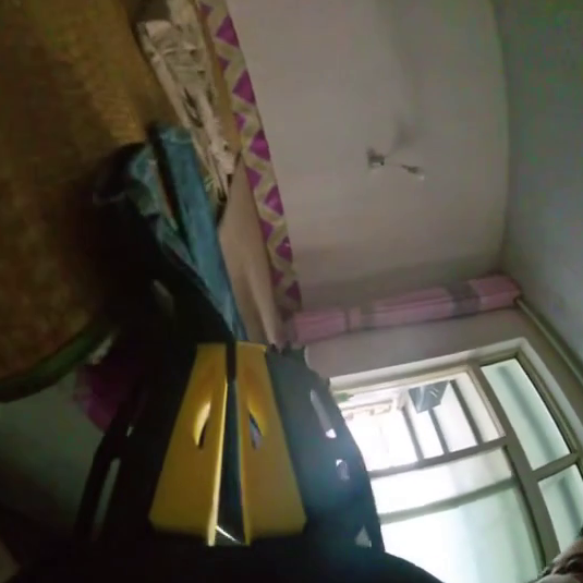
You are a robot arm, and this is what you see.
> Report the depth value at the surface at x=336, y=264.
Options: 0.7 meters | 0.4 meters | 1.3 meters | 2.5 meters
2.5 meters
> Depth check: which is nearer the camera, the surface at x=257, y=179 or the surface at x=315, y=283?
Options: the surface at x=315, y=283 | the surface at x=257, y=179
the surface at x=257, y=179
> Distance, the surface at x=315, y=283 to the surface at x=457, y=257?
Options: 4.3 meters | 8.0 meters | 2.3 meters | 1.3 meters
1.3 meters
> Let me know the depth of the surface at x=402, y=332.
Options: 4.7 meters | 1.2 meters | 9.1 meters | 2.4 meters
2.4 meters
